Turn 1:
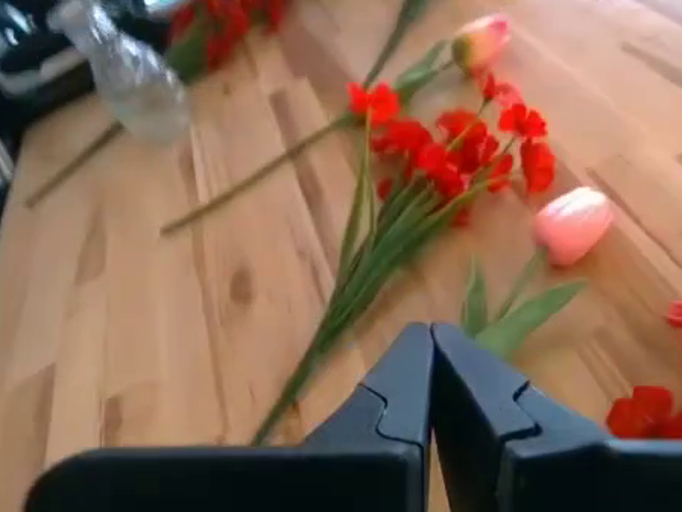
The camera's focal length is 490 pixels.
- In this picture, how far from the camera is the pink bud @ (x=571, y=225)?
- Approx. 25.6 cm.
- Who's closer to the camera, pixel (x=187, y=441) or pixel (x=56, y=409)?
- Pixel (x=187, y=441).
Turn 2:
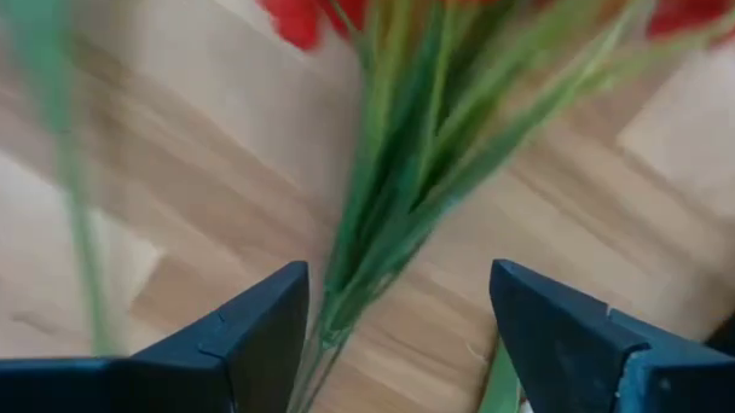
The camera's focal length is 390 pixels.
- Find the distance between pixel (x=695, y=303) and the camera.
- Approx. 15.7 cm.
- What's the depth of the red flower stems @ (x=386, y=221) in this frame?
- Approx. 14.1 cm.
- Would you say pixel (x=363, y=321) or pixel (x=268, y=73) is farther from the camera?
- Pixel (x=363, y=321).
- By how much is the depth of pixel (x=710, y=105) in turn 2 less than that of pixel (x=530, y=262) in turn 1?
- 14.2 cm.
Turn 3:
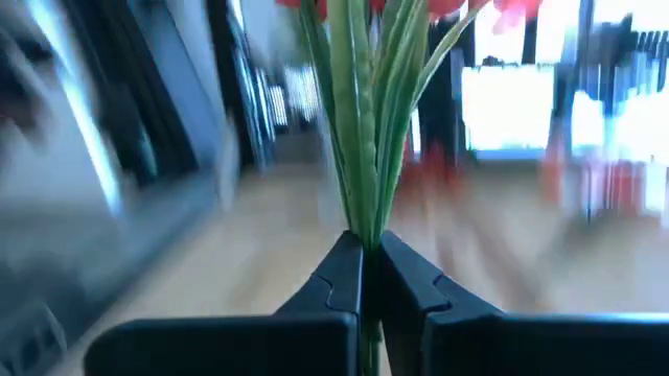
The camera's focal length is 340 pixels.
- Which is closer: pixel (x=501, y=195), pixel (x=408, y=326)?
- Pixel (x=408, y=326).
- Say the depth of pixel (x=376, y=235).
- Approx. 10.1 cm.
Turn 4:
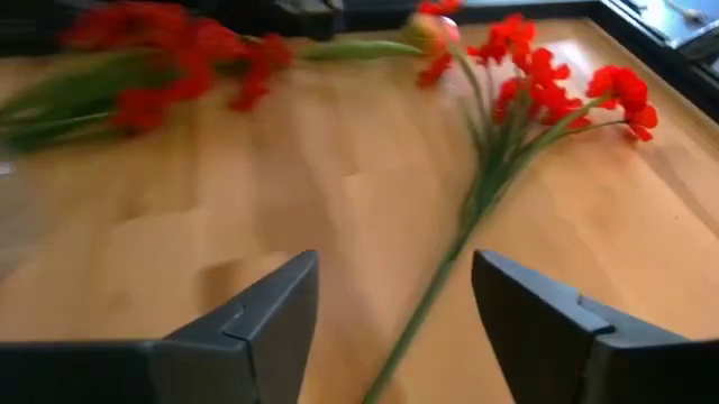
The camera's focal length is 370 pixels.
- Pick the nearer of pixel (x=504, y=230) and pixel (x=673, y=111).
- Pixel (x=504, y=230).
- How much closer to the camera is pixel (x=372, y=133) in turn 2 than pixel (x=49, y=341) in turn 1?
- 27.0 cm.
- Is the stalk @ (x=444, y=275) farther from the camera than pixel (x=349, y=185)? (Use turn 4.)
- Nope.
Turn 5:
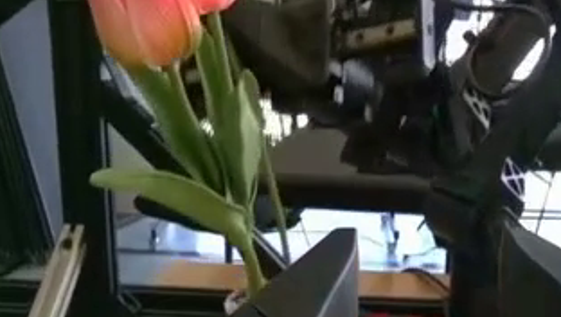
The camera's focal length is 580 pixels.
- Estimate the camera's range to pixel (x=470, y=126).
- Approx. 45.8 cm.
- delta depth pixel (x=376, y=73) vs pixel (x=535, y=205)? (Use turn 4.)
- Approx. 7.5 cm.
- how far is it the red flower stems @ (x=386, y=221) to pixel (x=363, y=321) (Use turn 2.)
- Approx. 4.5 cm.
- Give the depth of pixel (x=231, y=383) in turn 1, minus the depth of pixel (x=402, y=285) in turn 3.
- 24.3 cm.
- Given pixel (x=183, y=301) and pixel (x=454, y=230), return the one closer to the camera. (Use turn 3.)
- Pixel (x=183, y=301).
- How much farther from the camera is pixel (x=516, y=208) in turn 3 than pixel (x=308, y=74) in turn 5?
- 16.6 cm.
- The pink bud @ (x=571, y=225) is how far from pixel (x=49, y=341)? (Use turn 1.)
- Approx. 39.0 cm.
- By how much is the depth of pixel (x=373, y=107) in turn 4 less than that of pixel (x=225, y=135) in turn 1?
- 20.5 cm.
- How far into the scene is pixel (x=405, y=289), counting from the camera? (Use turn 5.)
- Approx. 63.5 cm.
